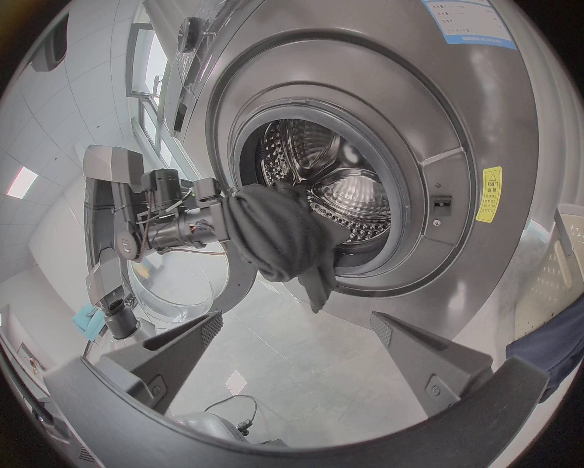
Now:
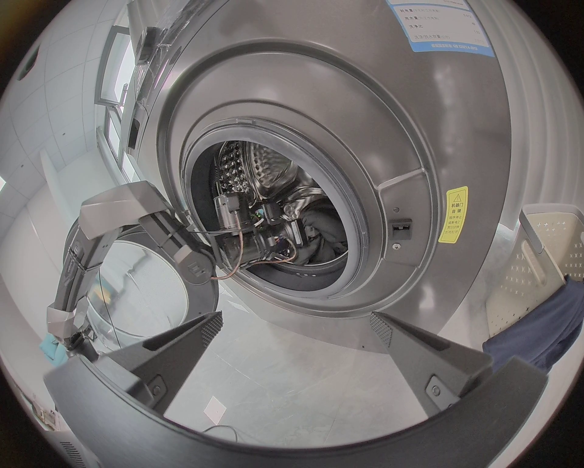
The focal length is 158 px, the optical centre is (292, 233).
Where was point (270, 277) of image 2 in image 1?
hidden
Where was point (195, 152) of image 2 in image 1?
[246, 131]
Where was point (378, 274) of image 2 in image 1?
[417, 252]
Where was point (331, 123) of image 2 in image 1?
[377, 103]
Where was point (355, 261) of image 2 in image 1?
[396, 236]
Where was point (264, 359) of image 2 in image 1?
[293, 335]
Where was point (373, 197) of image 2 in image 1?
[416, 172]
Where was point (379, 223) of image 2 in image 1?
[422, 198]
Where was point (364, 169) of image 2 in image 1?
[408, 146]
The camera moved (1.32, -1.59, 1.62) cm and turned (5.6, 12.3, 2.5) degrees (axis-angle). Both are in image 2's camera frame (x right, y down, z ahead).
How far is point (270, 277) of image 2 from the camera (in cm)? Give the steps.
Same point in image 1: hidden, so can't triangulate
Depth ≈ 35.3 cm
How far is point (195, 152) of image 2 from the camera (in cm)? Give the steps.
Same point in image 1: (246, 131)
Lens distortion: too large to triangulate
Depth ≈ 17.4 cm
